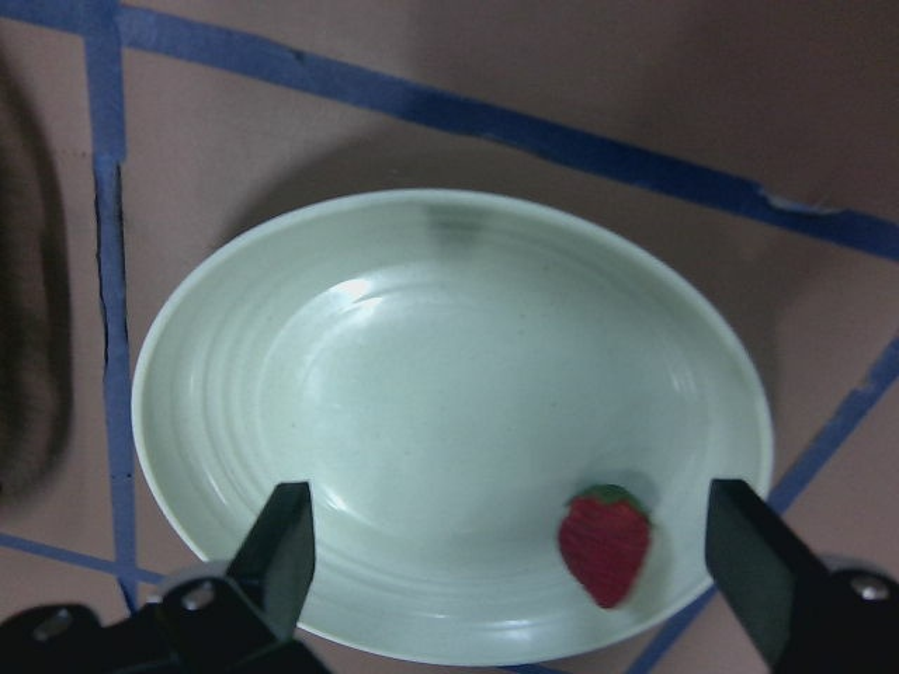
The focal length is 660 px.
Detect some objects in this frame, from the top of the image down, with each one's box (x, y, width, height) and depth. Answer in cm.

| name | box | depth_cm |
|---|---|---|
| white oval plate | [133, 190, 640, 476] | 20.8 |
| red strawberry | [558, 484, 92, 124] | 22.8 |

